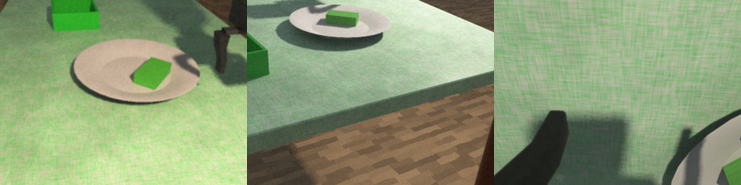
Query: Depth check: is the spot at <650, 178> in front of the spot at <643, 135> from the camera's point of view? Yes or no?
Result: No
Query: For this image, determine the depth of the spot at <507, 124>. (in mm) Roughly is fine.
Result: 200 mm
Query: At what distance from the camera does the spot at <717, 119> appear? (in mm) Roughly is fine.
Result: 183 mm
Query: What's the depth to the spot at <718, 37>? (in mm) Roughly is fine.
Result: 146 mm
